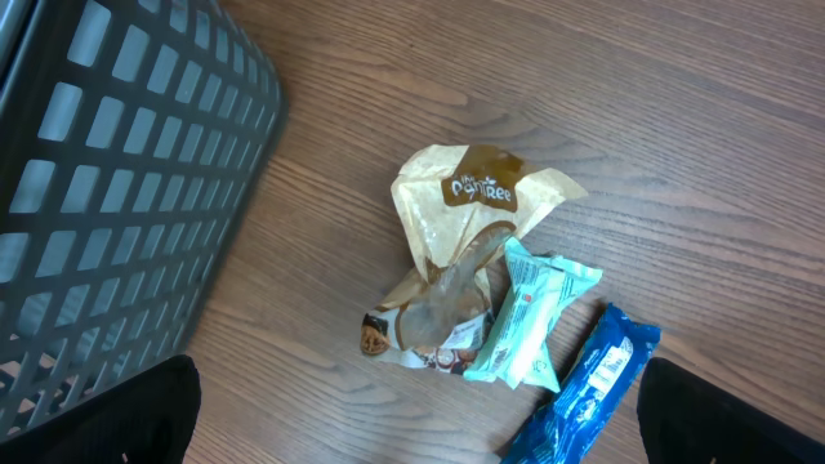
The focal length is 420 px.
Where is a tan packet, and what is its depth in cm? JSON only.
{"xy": [473, 197], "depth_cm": 31.2}
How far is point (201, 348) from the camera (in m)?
0.434
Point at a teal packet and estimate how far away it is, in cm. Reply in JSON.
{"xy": [551, 279], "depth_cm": 33.4}
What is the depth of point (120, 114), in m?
0.207
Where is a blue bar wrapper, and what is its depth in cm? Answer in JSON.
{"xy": [554, 442], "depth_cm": 33.8}
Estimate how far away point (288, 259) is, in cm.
41.5
